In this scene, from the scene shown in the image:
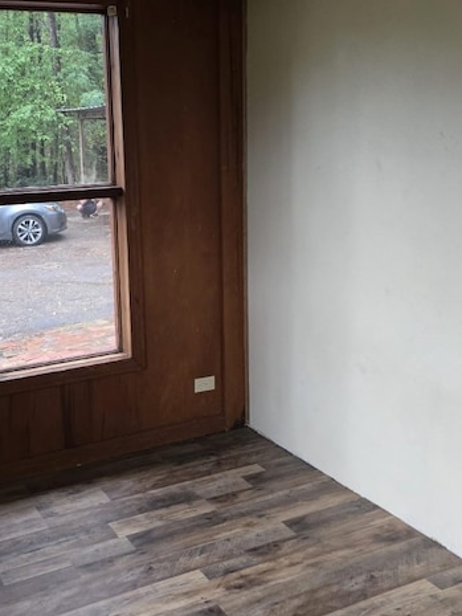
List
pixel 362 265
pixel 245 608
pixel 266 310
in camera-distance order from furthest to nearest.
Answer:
pixel 266 310
pixel 362 265
pixel 245 608

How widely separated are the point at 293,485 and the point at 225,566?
29.2 inches

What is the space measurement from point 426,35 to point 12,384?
7.83 ft

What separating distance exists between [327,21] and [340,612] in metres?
2.43

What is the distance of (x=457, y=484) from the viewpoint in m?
3.06

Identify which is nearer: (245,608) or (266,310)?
(245,608)

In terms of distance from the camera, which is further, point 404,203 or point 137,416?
point 137,416

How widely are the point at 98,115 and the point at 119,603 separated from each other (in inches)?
87.4

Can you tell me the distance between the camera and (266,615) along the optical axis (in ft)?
8.86

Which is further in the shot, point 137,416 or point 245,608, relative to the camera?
point 137,416

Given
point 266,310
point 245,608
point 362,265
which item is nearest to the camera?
point 245,608

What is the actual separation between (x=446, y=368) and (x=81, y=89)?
6.87 feet

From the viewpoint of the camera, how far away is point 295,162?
3625 mm

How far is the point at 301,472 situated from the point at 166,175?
164cm

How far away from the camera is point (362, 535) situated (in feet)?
10.5

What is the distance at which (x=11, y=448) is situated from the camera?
359cm

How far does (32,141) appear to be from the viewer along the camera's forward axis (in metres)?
3.40

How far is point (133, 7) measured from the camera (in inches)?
138

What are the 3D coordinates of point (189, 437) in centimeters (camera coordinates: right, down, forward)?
(-23, 71, 412)

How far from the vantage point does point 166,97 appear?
145 inches

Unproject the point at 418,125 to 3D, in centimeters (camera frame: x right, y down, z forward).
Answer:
(74, -73, 298)

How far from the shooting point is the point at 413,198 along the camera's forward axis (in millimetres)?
3053

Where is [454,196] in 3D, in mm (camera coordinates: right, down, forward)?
(844, -426, 2880)
